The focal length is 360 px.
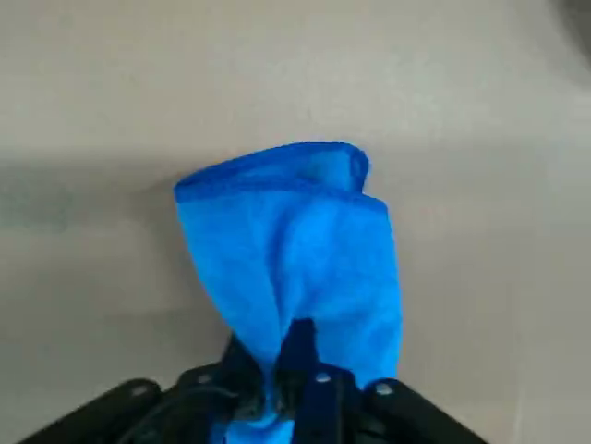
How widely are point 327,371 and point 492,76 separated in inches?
6.77

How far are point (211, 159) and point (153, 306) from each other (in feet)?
0.259

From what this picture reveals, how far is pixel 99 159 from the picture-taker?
0.523 feet

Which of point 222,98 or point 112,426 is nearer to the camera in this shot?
point 112,426

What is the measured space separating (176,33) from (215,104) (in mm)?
33

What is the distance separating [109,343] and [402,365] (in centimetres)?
16.3

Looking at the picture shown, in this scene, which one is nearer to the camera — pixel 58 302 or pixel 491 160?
pixel 58 302

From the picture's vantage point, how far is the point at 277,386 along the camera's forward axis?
4.42 inches

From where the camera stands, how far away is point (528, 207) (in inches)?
8.10

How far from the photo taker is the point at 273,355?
0.124m

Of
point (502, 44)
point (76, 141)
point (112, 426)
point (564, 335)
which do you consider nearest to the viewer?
point (112, 426)

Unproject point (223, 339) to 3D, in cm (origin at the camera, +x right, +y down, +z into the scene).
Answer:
(-3.9, 6.0, 18.9)

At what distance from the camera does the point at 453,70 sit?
7.10 inches

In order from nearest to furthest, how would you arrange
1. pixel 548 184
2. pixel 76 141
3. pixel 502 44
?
pixel 76 141, pixel 502 44, pixel 548 184

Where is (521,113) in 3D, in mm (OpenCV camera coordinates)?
(121, -61, 192)

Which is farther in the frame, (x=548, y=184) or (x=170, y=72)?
(x=548, y=184)

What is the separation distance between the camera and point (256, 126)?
16.9 cm

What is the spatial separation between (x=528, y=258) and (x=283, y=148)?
0.534ft

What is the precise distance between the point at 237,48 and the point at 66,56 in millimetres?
72

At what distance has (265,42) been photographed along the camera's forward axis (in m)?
0.162

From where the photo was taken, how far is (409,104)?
7.08 inches

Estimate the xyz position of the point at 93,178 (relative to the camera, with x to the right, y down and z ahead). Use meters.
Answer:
(-0.093, -0.021, 0.161)

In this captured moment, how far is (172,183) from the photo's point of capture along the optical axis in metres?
0.167
